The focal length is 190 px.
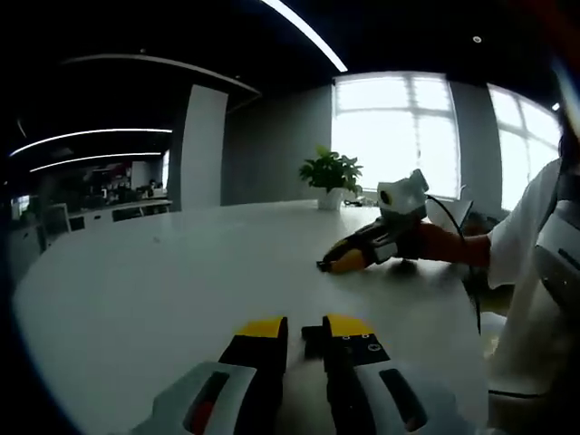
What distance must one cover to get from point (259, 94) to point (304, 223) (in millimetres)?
3280

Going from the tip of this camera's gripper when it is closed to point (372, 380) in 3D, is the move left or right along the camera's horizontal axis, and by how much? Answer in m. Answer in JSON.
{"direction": "right", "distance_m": 0.029}

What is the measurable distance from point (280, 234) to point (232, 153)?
3572 millimetres

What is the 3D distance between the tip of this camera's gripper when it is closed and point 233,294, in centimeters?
9.8

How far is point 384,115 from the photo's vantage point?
2.040 m

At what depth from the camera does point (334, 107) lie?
2.350 m

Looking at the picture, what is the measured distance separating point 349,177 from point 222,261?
909 millimetres

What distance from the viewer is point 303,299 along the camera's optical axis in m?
0.193

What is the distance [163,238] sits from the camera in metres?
0.379

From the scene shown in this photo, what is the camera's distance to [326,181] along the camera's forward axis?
40.49 inches

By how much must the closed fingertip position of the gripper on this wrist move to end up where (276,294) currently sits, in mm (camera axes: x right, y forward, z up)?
(-21, 75, -22)

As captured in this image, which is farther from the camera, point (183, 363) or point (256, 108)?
point (256, 108)

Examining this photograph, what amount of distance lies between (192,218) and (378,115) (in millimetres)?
2531

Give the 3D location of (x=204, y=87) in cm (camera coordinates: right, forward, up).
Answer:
(-149.4, 215.7, 222.9)

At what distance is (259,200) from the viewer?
3.242 metres

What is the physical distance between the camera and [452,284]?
7.89 inches

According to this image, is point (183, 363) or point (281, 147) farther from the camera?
point (281, 147)

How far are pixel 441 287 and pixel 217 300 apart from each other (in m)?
0.278

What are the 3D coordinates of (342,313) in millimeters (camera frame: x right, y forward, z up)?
(42, 169, -82)

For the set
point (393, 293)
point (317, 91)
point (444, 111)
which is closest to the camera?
point (393, 293)

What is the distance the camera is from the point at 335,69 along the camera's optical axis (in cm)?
210.7

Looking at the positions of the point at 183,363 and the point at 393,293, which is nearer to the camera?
the point at 183,363

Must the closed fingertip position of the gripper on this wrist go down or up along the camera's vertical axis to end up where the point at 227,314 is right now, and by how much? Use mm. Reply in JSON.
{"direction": "down", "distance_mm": 30}

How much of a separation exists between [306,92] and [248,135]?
1.328 metres

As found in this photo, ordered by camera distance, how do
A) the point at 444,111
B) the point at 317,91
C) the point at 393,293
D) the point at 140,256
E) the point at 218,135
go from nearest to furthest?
the point at 393,293
the point at 140,256
the point at 444,111
the point at 317,91
the point at 218,135

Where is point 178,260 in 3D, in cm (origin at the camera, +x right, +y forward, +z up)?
(-19.7, 26.7, -5.3)

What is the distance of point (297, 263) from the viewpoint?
11.44 inches
